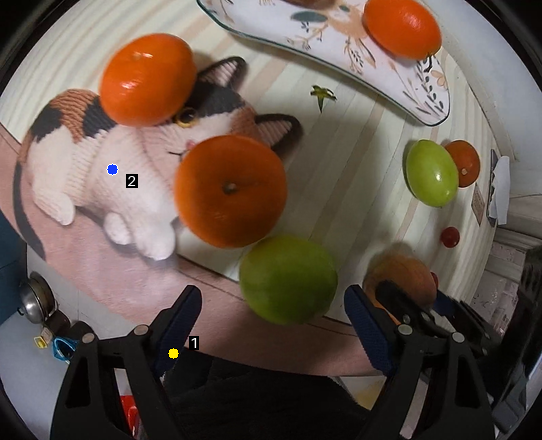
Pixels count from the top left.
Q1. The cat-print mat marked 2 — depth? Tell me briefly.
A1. 10.9 cm from the camera.

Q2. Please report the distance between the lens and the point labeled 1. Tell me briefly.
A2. The point labeled 1 sits about 6.9 cm away.

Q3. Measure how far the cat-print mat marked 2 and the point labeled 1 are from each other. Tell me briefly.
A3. About 12.5 cm, straight-line.

